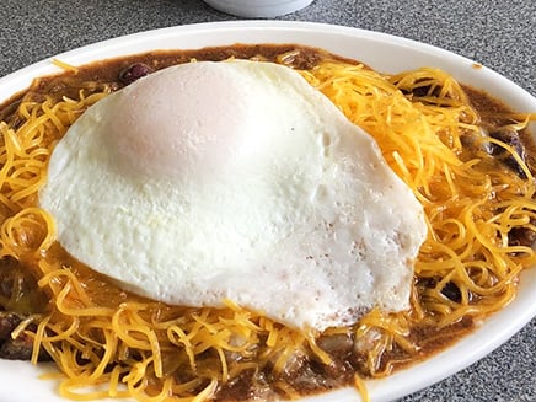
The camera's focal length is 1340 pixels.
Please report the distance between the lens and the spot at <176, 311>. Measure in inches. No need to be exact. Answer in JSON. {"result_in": 16}
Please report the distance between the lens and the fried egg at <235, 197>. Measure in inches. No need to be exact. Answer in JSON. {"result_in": 17}
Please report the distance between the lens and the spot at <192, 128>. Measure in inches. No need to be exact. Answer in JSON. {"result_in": 17}
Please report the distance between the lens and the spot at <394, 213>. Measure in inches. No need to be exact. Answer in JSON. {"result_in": 17}
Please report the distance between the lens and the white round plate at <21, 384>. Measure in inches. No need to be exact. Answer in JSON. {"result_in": 16}
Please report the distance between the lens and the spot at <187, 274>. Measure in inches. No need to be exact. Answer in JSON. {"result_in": 16}
